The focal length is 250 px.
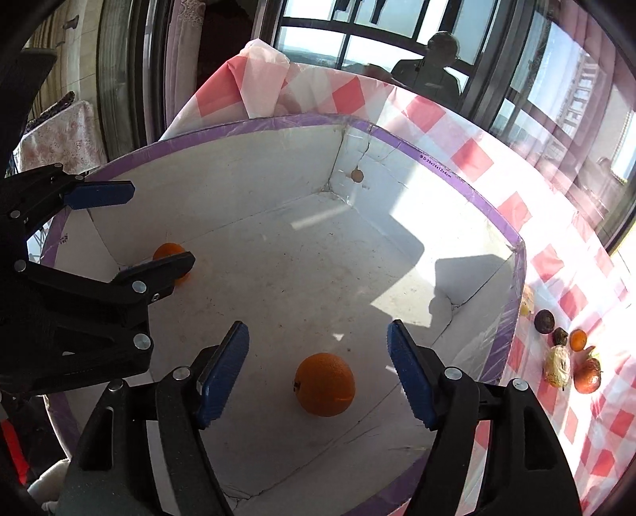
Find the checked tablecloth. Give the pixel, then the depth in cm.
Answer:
(477, 159), 31.0 cm

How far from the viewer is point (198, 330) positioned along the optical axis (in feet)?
0.604

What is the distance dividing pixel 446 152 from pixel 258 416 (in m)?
0.432

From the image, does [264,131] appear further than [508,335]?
Yes

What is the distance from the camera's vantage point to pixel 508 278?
0.509 ft

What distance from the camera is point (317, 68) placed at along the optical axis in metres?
0.219

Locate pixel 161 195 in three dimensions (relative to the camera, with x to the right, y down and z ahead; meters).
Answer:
(-0.143, -0.062, 0.185)

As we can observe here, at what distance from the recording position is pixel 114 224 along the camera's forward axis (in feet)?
0.531

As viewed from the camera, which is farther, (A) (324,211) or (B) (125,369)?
(A) (324,211)

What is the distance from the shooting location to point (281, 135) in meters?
0.228

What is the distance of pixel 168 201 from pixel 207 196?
0.042m

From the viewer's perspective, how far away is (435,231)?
24.8cm

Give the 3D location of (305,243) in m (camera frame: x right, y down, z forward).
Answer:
(-0.015, -0.023, 0.272)

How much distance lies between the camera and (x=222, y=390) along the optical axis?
2.86 inches

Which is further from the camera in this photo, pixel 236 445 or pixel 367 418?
pixel 367 418

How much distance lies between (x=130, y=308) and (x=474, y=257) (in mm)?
275

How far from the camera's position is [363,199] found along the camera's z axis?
1.008 ft

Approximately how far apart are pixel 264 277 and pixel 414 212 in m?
0.179
